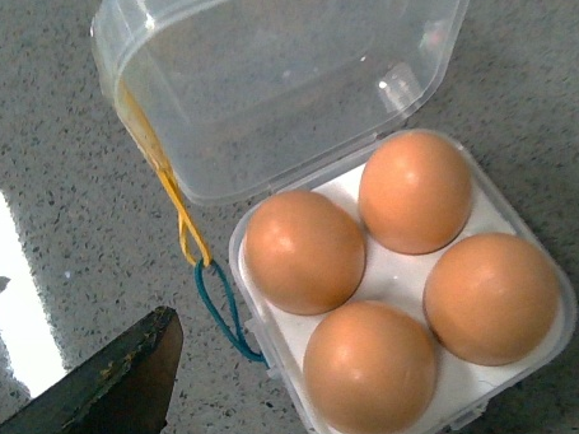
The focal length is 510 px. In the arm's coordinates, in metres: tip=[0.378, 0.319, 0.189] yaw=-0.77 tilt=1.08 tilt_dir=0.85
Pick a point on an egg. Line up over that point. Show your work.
Egg: at (368, 368)
Where the gripper would land: (378, 381)
Error right in the picture ≈ -0.003 m
Error up in the picture ≈ 0.003 m
Picture right, in the arm's axes = (cos(yaw), sin(yaw)) = (cos(-0.77), sin(-0.77)) = (0.718, -0.696)
Picture up, in the arm's axes = (-sin(yaw), cos(yaw)) = (0.696, 0.718)
Move = error right × picture right + error up × picture up = -0.003 × (0.718, -0.696) + 0.003 × (0.696, 0.718) = (0.000, 0.004) m
New position = tip + move = (0.378, 0.319) + (0.000, 0.004) = (0.378, 0.323) m
Length of the move = √(0.000² + 0.004²) = 0.004 m
Lined up before moving (within 0.02 m)? 0.004 < 0.02, so yes
